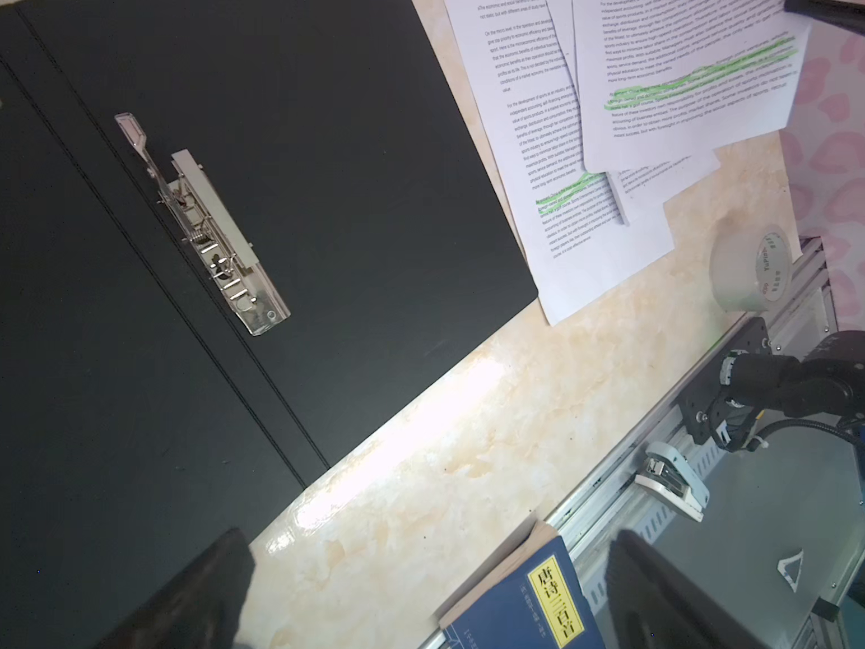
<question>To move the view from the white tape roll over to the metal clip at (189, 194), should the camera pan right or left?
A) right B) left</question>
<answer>B)</answer>
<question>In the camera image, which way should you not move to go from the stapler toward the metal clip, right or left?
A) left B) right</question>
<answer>B)</answer>
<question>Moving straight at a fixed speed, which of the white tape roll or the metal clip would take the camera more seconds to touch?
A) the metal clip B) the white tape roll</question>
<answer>B)</answer>
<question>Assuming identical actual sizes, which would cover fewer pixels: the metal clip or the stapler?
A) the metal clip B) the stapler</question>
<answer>B)</answer>
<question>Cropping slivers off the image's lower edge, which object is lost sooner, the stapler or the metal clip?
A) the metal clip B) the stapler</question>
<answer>B)</answer>
